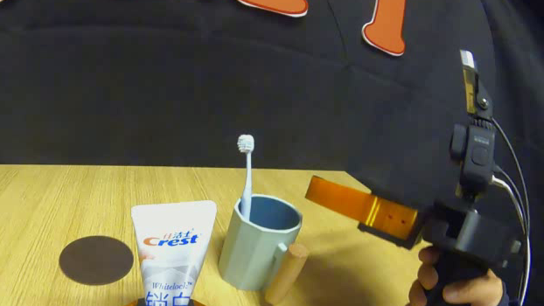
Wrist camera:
### Distance from camera to the spot at column 229, row 250: does it exceed 60cm? Write 1 for yes and 0 for no.
0

### What distance separates the spot at column 290, row 213 from the camera, in centimetres?
Roughly 33.4cm from the viewpoint.

### Tell me which of the spot at column 387, row 132 and the spot at column 231, row 168 is more distant from the lens.
Farther: the spot at column 387, row 132

### The spot at column 357, row 21 is how far from the camera, in centimetres?
66.8cm.

### Along the viewing direction, how far away is the spot at column 91, row 239, in centimetres?
Maybe 30.1cm.

### So how far is the spot at column 387, row 132 from the spot at column 295, row 130, in centimetres?
About 40.5cm.

### How far does the camera sit from the spot at column 295, row 130, in centimetres?
Depth: 77.1cm.

